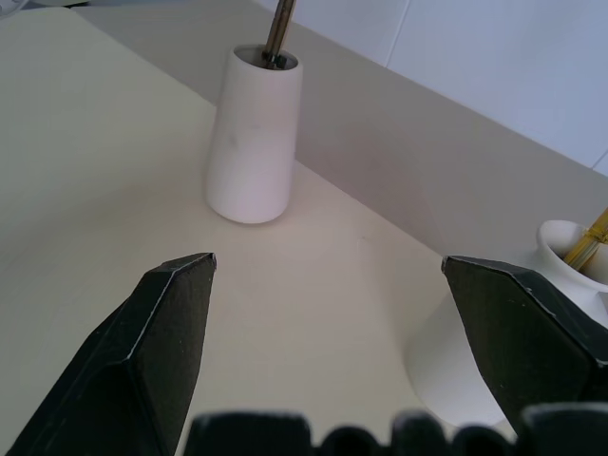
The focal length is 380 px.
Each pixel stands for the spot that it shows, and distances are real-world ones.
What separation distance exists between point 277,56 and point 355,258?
0.19 m

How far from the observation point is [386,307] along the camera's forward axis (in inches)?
12.58

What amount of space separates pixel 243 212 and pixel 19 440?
0.28 meters

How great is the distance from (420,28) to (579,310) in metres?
0.72

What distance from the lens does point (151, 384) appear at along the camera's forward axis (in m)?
0.06

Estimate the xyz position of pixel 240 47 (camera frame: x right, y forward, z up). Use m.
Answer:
(-0.043, 0.276, 0.134)

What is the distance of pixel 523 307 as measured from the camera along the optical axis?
70 millimetres

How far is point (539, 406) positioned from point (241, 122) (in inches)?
10.06

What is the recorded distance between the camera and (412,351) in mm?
275

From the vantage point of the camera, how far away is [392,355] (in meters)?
0.28

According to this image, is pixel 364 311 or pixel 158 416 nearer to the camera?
pixel 158 416

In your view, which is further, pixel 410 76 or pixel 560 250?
pixel 410 76

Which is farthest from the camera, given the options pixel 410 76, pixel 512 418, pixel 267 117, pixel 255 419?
pixel 410 76

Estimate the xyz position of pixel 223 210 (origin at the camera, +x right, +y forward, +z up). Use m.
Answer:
(-0.068, 0.337, 0.016)

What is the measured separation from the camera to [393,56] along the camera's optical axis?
708 mm

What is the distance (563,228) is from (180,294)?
8.48 inches

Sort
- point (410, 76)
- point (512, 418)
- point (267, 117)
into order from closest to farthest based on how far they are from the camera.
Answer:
point (512, 418) < point (267, 117) < point (410, 76)

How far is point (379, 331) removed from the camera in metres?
0.30

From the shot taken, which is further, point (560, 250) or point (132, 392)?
point (560, 250)

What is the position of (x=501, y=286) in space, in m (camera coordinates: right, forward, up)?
(0.042, 0.077, -0.012)

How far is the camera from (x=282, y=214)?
0.37m

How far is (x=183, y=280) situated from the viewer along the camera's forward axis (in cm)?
7.9

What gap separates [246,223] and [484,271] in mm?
284
